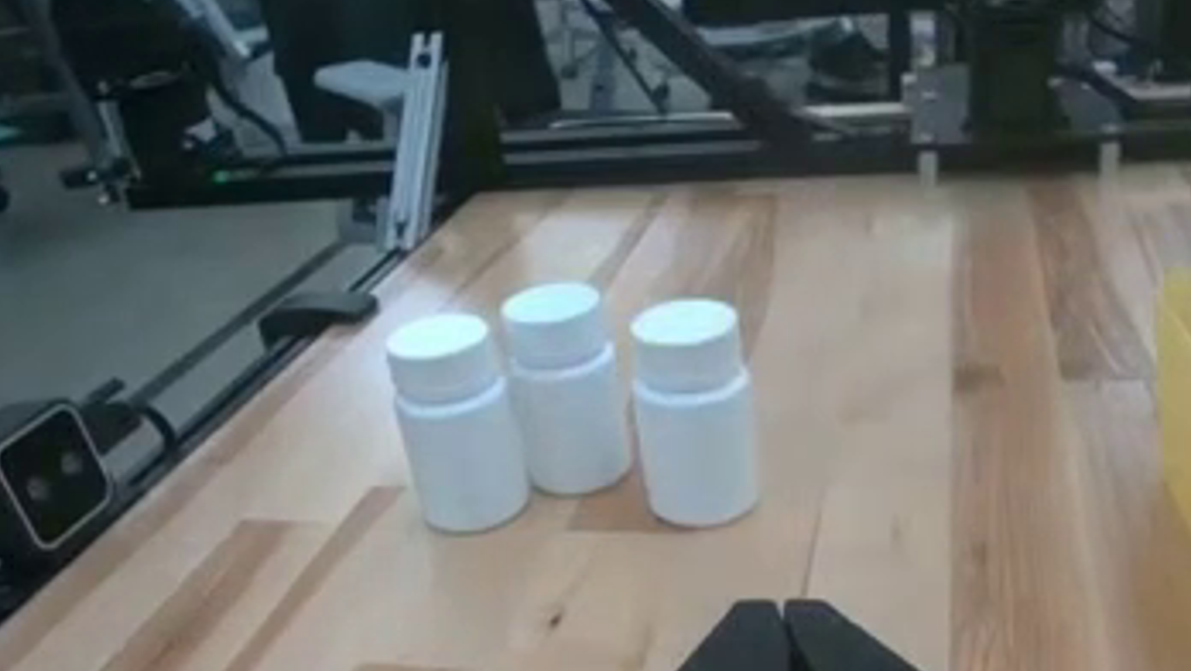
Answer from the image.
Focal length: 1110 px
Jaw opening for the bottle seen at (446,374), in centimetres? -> 3.9 cm
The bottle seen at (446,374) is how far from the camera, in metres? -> 0.369 m
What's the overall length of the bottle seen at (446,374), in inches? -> 3.0 in
